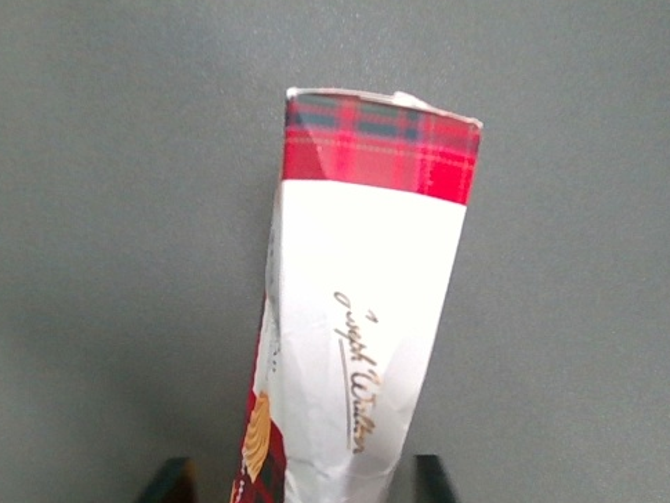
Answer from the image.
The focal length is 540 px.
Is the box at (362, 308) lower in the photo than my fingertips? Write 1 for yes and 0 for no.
0
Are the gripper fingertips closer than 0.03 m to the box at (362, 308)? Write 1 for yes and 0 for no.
0
